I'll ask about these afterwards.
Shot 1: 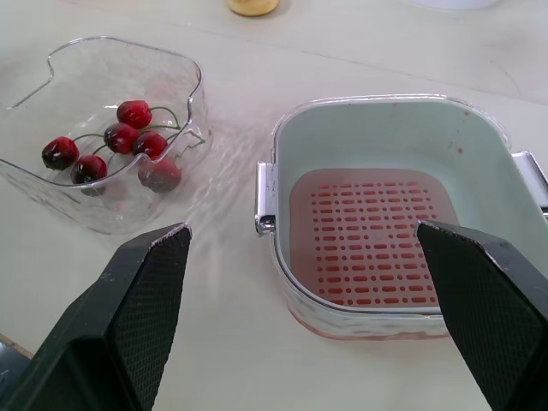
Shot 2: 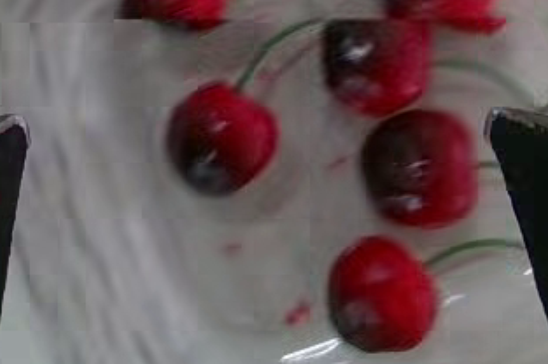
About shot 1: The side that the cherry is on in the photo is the left.
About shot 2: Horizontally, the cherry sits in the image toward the right.
